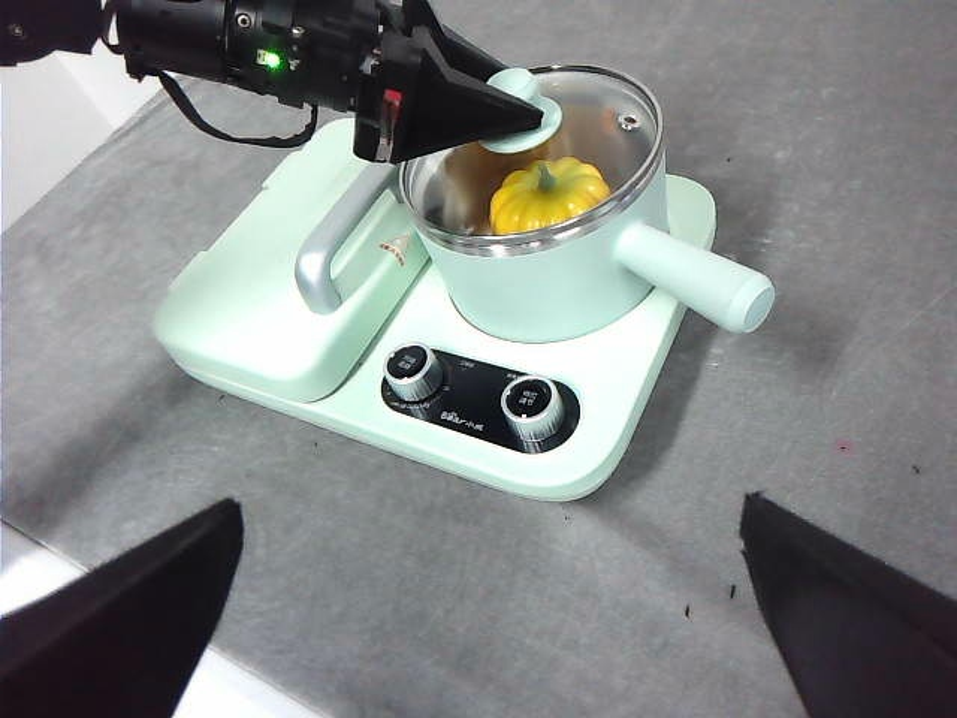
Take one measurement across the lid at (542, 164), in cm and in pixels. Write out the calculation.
Real size ~ 14.7 cm
Edges: (438, 241), (646, 89)
Size in pixels = sqrt((646 - 438)**2 + (241 - 89)**2) = 258 px
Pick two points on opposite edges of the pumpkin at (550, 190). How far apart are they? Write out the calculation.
Real size ~ 7.4 cm
Edges: (490, 211), (599, 174)
Size in pixels = sqrt((599 - 490)**2 + (211 - 174)**2) = 115 px
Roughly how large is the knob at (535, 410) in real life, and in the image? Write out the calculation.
Real size ~ 3.8 cm
Edges: (519, 377), (549, 438)
Size in pixels = sqrt((549 - 519)**2 + (438 - 377)**2) = 68 px
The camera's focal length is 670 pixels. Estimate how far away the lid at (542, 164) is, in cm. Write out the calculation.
Depth = focal length * real size / size in pixels = 670 * 14.7 / 258 = 38.2 cm
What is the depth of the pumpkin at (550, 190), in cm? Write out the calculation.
Depth = focal length * real size / size in pixels = 670 * 7.4 / 115 = 43.1 cm
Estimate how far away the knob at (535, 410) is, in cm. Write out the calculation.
Depth = focal length * real size / size in pixels = 670 * 3.8 / 68 = 37.4 cm
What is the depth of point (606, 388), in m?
0.391
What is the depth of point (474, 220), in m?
0.452
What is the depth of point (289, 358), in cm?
43.0
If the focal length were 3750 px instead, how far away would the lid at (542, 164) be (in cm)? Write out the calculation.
Depth = focal length * real size / size in pixels = 3750 * 14.7 / 258 = 213.7 cm
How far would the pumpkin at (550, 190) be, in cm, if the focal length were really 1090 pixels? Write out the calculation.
Depth = focal length * real size / size in pixels = 1090 * 7.4 / 115 = 70.1 cm
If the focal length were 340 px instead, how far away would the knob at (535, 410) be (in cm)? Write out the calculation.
Depth = focal length * real size / size in pixels = 340 * 3.8 / 68 = 19.0 cm
